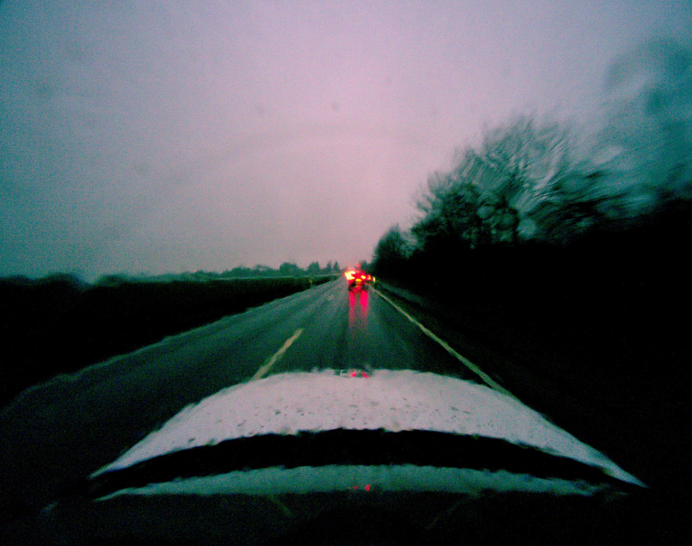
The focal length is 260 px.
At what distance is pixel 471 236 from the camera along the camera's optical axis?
1682 cm

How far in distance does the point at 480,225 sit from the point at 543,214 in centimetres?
638

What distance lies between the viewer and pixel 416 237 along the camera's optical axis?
19256 millimetres

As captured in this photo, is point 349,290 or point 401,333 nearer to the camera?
point 401,333

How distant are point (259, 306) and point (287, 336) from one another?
26.2ft

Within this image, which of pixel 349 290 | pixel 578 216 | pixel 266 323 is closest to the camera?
pixel 266 323

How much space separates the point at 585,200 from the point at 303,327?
14140mm

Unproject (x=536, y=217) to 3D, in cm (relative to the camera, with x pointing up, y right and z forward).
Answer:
(252, 868, 1213)

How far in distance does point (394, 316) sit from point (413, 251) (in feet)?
71.0

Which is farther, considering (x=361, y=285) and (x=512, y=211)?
(x=361, y=285)

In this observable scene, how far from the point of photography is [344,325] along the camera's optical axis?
743cm

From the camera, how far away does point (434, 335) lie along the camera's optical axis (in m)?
6.18

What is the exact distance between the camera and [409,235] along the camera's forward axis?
64.7 feet

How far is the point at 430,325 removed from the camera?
309 inches

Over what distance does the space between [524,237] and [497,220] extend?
187cm

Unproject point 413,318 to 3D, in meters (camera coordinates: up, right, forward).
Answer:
(-1.52, 2.01, 8.34)

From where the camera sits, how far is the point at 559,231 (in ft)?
42.5

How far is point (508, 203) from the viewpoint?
15.4 metres

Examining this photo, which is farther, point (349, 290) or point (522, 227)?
point (349, 290)

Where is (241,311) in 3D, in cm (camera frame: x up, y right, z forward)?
(-177, -485, 1149)

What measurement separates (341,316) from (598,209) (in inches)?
501

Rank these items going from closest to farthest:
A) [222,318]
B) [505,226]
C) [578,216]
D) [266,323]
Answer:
[266,323] → [222,318] → [578,216] → [505,226]

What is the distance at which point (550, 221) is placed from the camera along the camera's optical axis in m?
11.7
